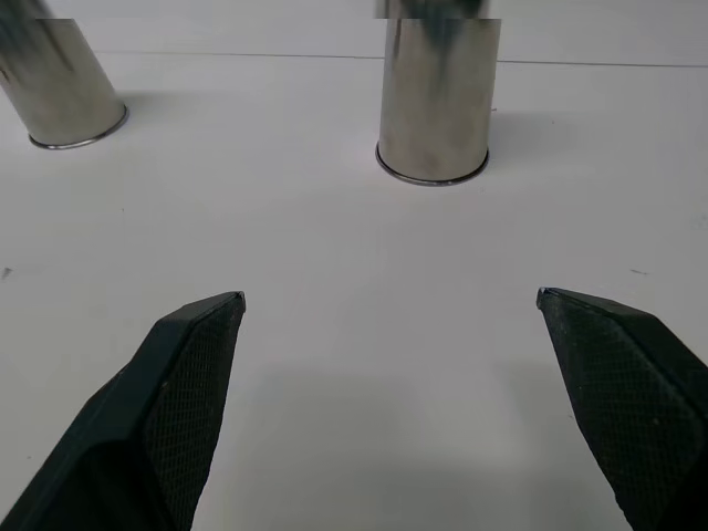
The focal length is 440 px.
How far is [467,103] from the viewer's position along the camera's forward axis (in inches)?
7.23

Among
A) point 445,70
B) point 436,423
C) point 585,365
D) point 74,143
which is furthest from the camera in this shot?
point 74,143

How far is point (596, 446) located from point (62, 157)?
290mm

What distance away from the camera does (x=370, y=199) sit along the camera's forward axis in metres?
0.21

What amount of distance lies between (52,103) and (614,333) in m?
0.28

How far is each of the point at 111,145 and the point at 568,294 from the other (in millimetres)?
261

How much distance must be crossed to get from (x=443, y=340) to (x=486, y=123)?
113 mm

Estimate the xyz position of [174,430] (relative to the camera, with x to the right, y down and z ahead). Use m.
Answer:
(-0.026, 0.025, 0.065)

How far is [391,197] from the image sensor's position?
21.0 cm

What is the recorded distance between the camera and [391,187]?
0.703ft

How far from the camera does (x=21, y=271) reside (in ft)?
0.62

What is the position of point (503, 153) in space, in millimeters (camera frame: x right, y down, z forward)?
(81, -58, 225)

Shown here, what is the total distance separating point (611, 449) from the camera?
0.246ft

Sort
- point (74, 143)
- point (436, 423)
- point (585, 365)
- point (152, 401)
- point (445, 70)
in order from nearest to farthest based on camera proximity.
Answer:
point (152, 401), point (585, 365), point (436, 423), point (445, 70), point (74, 143)

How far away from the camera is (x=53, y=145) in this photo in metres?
0.26

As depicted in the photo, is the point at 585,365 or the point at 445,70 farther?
the point at 445,70

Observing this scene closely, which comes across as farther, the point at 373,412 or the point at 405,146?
the point at 405,146

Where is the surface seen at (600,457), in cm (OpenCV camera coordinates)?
(4.6, 3.5, 7.8)

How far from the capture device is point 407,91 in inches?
7.17

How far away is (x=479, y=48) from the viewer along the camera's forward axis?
0.559 ft

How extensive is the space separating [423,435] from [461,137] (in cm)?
13.1

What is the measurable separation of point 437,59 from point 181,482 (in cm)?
16.6

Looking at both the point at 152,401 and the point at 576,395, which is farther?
the point at 576,395
